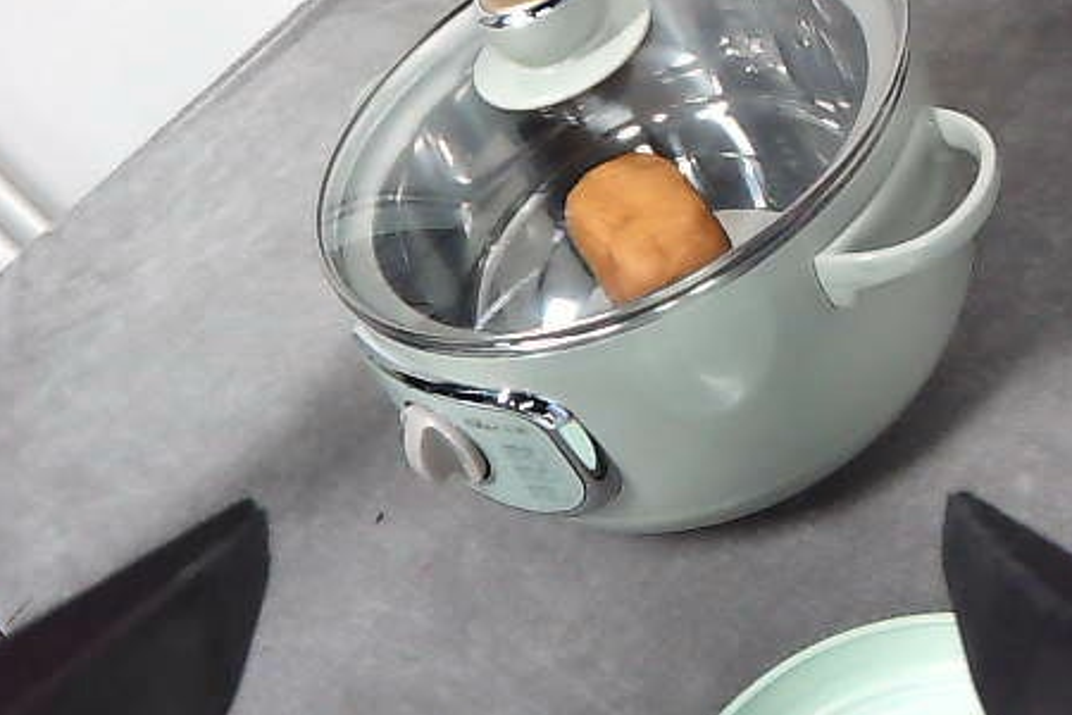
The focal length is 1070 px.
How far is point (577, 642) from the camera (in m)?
0.415
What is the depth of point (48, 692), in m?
0.083
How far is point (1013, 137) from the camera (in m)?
0.500
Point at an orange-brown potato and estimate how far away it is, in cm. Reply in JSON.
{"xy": [642, 227], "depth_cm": 41.4}
